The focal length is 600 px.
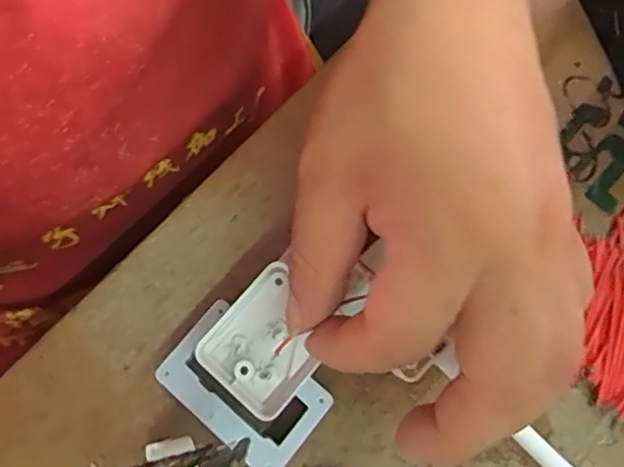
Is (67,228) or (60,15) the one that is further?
(67,228)

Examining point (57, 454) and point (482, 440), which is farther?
point (57, 454)

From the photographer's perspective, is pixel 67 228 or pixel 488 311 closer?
pixel 488 311

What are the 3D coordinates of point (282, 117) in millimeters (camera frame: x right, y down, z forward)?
(-14, -57, 283)

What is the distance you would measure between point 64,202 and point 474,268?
6.26 inches

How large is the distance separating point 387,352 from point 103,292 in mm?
139

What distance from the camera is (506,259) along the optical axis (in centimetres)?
15.7

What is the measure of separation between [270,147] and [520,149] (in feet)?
0.465

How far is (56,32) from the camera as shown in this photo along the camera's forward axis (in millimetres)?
174

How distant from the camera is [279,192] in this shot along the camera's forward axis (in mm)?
273

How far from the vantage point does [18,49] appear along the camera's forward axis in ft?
0.544

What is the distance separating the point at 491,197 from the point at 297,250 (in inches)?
2.65

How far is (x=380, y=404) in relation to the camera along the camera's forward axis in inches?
9.97

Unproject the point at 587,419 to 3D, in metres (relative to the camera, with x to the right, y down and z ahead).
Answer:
(0.113, 0.075, 0.255)

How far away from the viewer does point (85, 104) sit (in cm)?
20.1

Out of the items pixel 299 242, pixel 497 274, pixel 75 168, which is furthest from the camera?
pixel 75 168

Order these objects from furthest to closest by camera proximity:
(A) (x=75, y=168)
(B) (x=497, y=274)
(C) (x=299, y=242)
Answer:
(A) (x=75, y=168)
(C) (x=299, y=242)
(B) (x=497, y=274)

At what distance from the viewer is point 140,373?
0.251m

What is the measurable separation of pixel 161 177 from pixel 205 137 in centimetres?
3.1

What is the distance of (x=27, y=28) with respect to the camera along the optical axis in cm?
16.3

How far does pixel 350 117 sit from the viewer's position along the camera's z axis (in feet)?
0.560

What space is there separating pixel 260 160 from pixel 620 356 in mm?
172

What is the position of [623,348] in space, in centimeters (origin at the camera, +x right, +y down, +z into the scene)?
(12.6, 4.5, 24.9)
